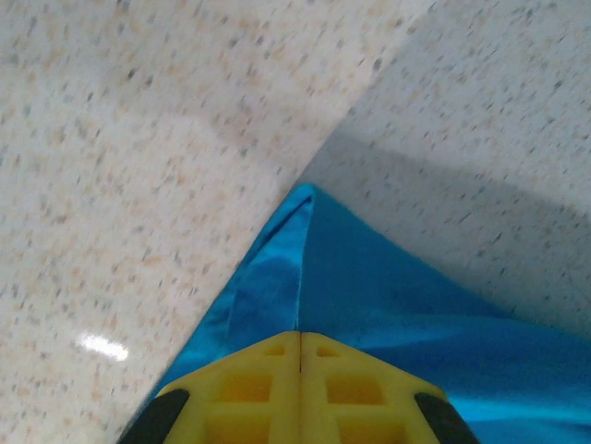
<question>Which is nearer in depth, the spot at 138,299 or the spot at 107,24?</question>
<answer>The spot at 107,24.</answer>
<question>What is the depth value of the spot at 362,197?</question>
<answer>6.6 in.</answer>
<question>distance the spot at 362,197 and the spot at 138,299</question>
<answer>4.3 in.</answer>
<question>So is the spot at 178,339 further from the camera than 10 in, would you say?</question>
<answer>No.</answer>
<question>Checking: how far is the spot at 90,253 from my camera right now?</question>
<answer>5.9 in.</answer>
